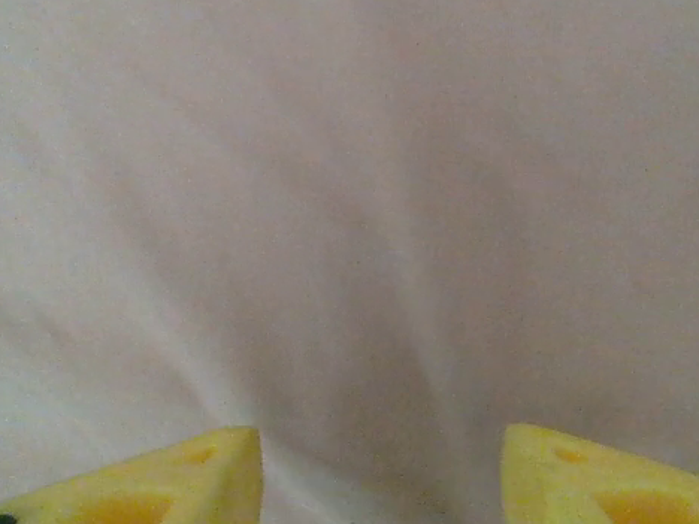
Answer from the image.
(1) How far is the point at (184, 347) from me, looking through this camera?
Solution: 4.7 inches or so.
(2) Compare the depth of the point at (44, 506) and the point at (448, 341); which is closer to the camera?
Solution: I'd say the point at (44, 506).
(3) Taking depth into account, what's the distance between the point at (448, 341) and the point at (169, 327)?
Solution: approx 2.2 inches
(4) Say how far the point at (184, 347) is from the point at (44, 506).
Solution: Roughly 2.0 inches.
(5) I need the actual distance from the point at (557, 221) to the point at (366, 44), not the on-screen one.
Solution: Around 1.7 inches.
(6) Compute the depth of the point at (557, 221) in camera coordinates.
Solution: Approximately 3.7 inches.
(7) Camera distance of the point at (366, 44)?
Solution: It's roughly 3.8 inches from the lens.
